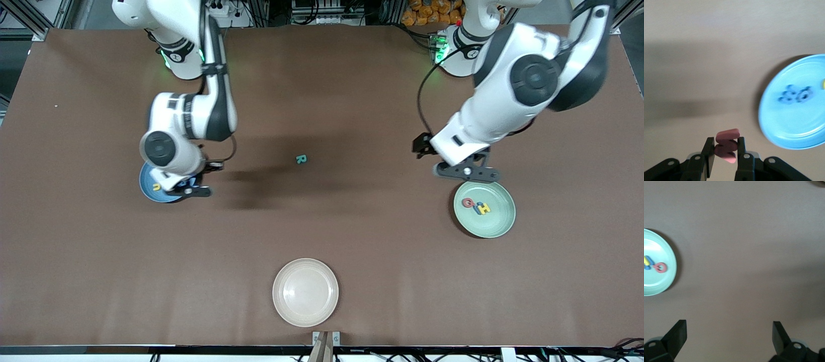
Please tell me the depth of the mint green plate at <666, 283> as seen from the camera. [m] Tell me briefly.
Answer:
Estimated at 0.441 metres.
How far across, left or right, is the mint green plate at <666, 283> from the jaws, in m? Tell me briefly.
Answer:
Roughly 0.209 metres left for the mint green plate at <666, 283>.
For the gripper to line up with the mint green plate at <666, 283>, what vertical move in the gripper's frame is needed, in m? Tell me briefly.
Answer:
I'd say 0.007 metres up.
